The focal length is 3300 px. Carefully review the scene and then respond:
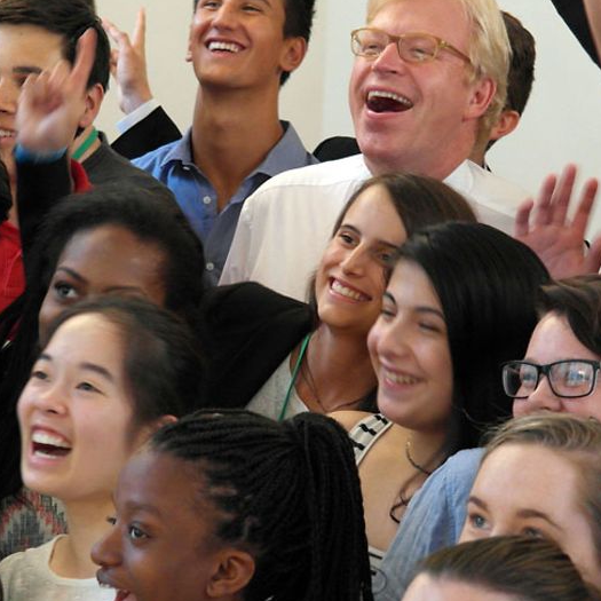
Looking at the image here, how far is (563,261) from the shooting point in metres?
4.74

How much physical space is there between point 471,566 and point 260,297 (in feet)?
7.02

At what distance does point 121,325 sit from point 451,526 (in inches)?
25.8

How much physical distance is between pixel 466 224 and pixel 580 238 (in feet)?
1.70

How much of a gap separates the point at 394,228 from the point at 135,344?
604mm

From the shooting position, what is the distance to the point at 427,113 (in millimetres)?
5766

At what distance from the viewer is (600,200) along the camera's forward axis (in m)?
7.85

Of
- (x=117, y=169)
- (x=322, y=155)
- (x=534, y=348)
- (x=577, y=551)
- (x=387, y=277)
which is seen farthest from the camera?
(x=322, y=155)

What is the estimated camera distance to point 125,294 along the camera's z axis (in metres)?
4.50

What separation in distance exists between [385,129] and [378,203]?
1017 millimetres

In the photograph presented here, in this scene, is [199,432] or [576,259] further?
[576,259]

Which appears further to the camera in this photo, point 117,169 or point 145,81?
point 145,81

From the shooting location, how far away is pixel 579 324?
3748 mm

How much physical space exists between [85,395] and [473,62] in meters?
1.92

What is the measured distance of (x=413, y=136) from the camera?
574cm

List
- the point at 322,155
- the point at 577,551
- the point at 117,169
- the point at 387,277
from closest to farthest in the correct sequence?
the point at 577,551 → the point at 387,277 → the point at 117,169 → the point at 322,155

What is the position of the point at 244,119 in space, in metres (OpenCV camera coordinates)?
(-0.11, -0.37, 6.68)

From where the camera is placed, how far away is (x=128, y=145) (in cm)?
746

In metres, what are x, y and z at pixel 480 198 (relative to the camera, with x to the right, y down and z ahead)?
(0.31, -0.18, 5.72)

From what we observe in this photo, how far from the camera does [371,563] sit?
394 centimetres

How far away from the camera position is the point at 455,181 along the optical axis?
581cm

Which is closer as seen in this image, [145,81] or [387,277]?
[387,277]

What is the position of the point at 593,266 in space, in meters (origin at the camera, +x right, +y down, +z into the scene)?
(0.42, -0.05, 4.74)
